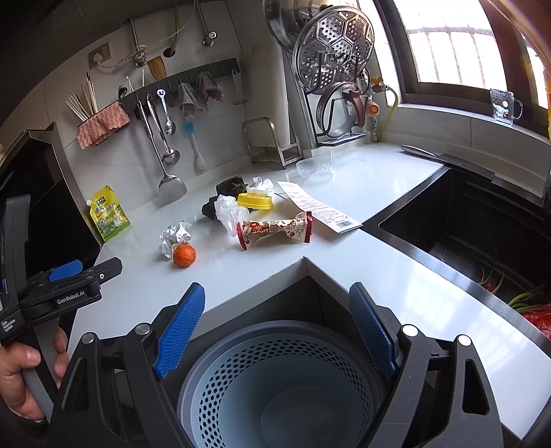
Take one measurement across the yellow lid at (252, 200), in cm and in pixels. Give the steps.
Actual span ≈ 6.7 cm
Edge pixels: (237, 199), (272, 203)
Span in the image = √((272 − 237)² + (203 − 199)²) = 35 px
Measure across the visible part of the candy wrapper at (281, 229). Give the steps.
Actual span ≈ 11.4 cm
Edge pixels: (237, 235), (311, 226)
Span in the image = √((311 − 237)² + (235 − 226)²) = 75 px
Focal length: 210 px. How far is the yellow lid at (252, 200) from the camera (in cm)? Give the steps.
Depth = focal length × actual span / span in the image = 210 × 6.7 / 35 = 40.2 cm
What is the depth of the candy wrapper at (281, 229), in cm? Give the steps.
Depth = focal length × actual span / span in the image = 210 × 11.4 / 75 = 31.9 cm
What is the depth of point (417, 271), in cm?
20.5
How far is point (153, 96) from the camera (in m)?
0.48
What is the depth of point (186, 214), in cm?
53.6
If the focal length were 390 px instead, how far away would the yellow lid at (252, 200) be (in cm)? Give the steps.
Depth = focal length × actual span / span in the image = 390 × 6.7 / 35 = 74.7 cm
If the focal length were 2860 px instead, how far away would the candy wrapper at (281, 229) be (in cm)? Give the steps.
Depth = focal length × actual span / span in the image = 2860 × 11.4 / 75 = 434.7 cm
